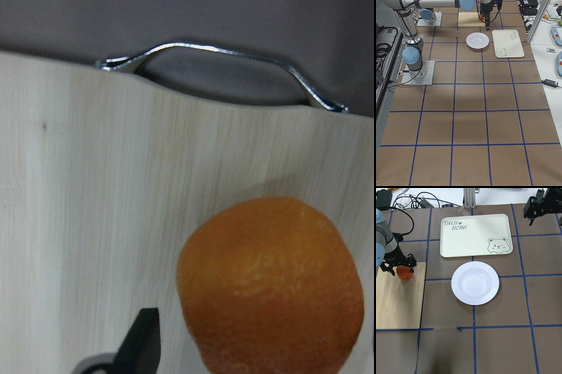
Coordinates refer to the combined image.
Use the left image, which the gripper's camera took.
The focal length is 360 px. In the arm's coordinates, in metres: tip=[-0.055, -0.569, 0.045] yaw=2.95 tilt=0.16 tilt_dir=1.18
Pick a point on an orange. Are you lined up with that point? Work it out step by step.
Orange: pixel (271, 285)
Where the gripper would land: (261, 281)
Error right in the picture: about 0.001 m
Error up in the picture: about 0.037 m
Picture right, in the arm's axes = (cos(yaw), sin(yaw)) = (cos(2.95), sin(2.95)) = (-0.982, 0.190)
Picture up, in the arm's axes = (-sin(yaw), cos(yaw)) = (-0.190, -0.982)
Move = error right * picture right + error up * picture up = 0.001 * (-0.982, 0.190) + 0.037 * (-0.190, -0.982) = (-0.008, -0.036) m
Target = tip + move = (-0.055, -0.569) + (-0.008, -0.036) = (-0.063, -0.605) m
Distance to move = sqrt((-0.008)^2 + (-0.036)^2) = 0.037 m
Lined up (within 0.02 m)? 0.037 >= 0.02, so no
